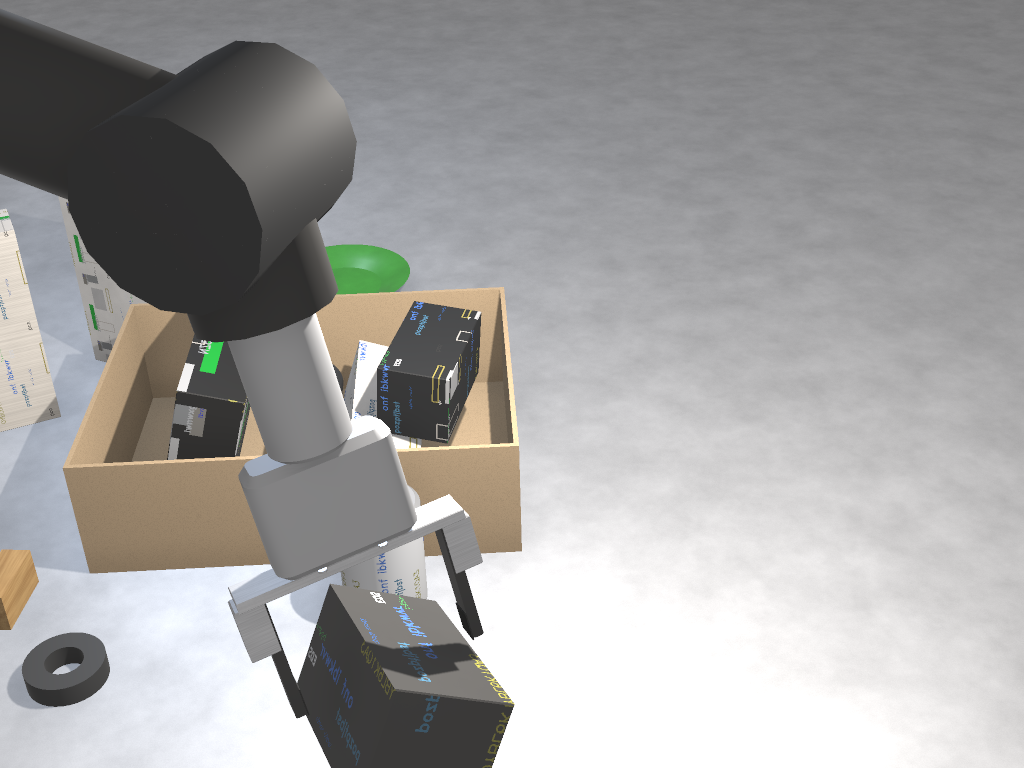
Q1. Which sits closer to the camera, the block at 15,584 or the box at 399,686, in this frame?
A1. the box

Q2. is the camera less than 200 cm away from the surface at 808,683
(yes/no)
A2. yes

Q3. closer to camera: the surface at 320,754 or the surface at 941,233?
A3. the surface at 320,754

